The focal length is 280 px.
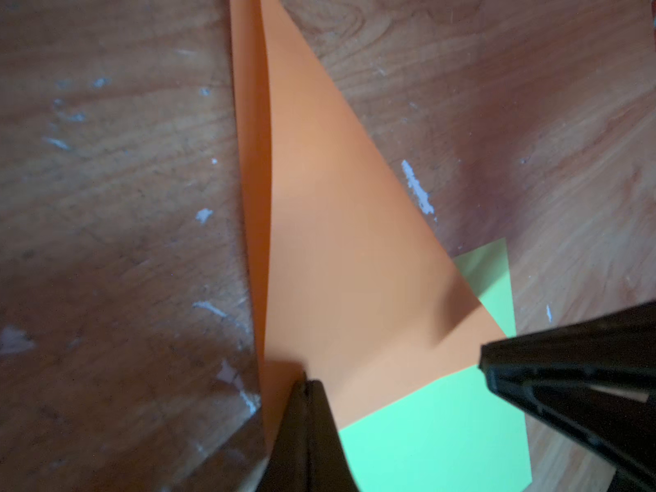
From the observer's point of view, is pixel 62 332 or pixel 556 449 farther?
pixel 556 449

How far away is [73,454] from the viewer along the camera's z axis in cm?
6.4

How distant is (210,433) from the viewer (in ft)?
0.268

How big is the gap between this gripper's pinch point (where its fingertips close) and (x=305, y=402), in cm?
1.4

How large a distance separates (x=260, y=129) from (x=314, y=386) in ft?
0.259

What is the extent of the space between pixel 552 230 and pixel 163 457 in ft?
0.770

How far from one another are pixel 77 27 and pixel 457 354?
0.178 m

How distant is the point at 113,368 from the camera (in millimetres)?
68

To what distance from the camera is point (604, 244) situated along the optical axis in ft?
0.786

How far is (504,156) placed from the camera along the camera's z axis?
0.532 ft

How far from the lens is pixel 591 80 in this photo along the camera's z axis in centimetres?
22.2

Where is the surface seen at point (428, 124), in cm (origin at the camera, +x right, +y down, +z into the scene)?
(4.5, -5.2, 12.9)

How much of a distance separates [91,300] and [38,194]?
2.6 cm

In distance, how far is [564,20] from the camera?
0.651 ft

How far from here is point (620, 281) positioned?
261 millimetres

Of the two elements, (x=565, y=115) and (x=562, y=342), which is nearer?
(x=562, y=342)

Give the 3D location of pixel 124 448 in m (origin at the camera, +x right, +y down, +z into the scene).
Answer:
(-0.055, 0.051, 0.070)

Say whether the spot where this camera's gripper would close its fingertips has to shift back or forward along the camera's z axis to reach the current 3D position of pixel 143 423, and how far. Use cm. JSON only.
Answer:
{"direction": "back", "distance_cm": 2.4}

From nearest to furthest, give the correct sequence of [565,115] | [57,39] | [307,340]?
1. [57,39]
2. [307,340]
3. [565,115]

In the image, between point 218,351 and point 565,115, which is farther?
point 565,115

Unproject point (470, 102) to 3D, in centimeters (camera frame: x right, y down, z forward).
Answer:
(7.2, -6.8, 14.6)

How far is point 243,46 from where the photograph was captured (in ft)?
0.268

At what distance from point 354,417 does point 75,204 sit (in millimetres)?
111

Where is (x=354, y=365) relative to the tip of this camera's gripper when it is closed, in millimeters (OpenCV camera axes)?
(18, -6, 11)

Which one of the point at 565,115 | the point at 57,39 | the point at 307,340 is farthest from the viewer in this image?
the point at 565,115

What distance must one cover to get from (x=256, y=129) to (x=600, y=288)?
28.9 cm

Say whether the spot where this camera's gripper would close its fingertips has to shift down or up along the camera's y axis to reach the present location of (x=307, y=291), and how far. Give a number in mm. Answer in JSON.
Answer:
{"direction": "up", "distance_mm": 34}
